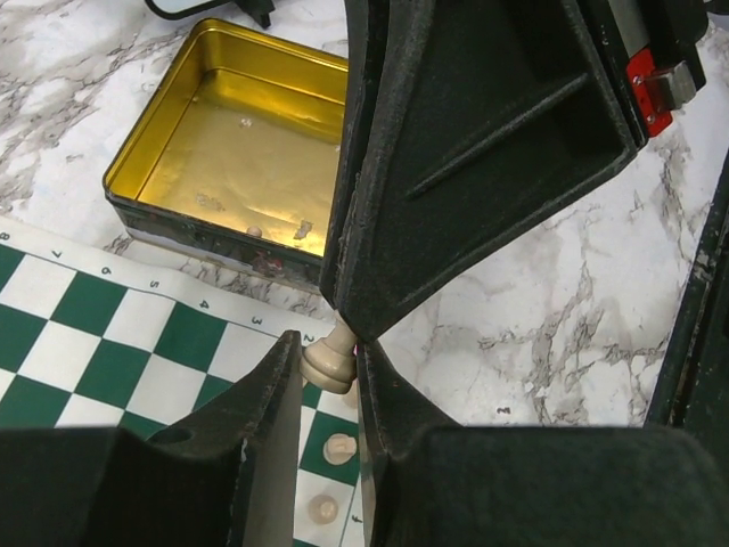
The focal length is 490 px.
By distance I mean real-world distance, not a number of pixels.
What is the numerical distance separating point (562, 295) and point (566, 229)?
2.39 inches

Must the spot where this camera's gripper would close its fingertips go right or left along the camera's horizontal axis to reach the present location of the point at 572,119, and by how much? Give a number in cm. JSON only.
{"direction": "right", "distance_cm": 6.1}

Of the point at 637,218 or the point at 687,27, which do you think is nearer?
the point at 687,27

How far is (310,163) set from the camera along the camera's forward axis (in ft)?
1.278

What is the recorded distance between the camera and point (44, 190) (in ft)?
1.144

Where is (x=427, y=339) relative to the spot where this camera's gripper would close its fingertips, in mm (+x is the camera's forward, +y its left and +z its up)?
(200, -55, -26)

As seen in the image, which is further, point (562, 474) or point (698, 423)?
point (698, 423)

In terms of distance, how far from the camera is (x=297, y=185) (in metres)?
0.380

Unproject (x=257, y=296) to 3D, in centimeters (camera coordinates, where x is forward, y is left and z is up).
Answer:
(34.2, 7.4, -1.6)

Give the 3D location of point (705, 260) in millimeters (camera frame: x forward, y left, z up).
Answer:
(417, -286, 11)

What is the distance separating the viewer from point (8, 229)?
1.088ft

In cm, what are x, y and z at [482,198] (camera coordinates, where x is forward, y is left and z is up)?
(12.3, -2.9, 1.8)

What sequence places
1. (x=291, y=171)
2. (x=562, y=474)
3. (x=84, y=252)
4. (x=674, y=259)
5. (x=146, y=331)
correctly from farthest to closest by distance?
1. (x=674, y=259)
2. (x=291, y=171)
3. (x=84, y=252)
4. (x=146, y=331)
5. (x=562, y=474)

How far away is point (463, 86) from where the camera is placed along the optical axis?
115 mm

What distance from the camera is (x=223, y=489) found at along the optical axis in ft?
0.165

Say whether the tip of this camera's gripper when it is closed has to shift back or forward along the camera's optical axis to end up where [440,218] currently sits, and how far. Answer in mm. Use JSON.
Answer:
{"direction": "back", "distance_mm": 28}

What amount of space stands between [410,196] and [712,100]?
53.6cm

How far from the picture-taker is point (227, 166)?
37.6 cm

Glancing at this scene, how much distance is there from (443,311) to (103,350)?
0.230m

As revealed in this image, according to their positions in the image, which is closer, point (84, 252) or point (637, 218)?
point (84, 252)

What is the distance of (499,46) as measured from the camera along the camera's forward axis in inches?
4.56

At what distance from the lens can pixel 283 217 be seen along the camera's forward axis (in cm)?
36.7

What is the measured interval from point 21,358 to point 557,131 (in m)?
0.327

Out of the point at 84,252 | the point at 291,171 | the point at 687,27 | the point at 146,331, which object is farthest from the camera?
the point at 291,171

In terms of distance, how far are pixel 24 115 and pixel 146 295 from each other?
18.5 cm

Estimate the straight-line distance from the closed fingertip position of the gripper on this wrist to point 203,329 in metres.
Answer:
0.202

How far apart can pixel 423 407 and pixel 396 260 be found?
0.137ft
